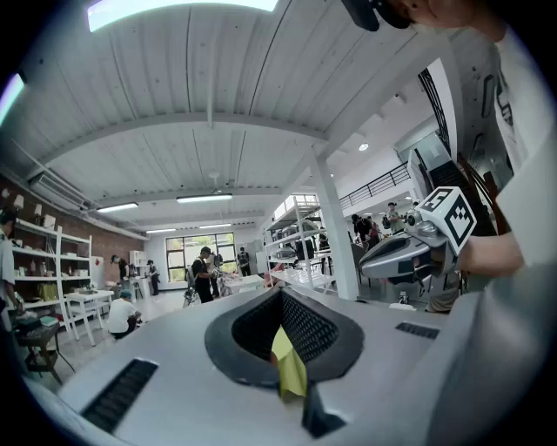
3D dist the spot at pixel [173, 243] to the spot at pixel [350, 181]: 10.24 m
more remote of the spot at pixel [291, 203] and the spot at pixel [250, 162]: The spot at pixel [291, 203]
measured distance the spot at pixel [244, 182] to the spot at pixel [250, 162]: 0.74 m
